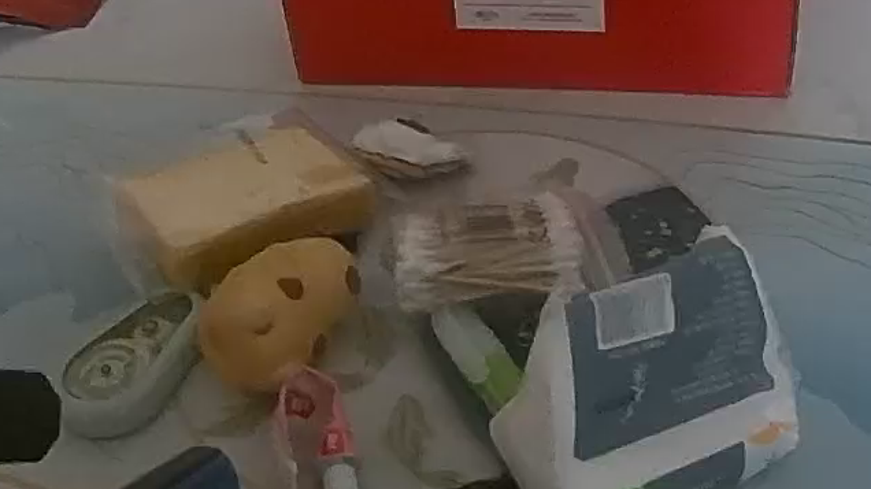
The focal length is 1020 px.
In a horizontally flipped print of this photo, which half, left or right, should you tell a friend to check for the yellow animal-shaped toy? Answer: Right.
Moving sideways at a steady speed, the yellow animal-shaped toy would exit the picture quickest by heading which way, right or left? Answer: Left.
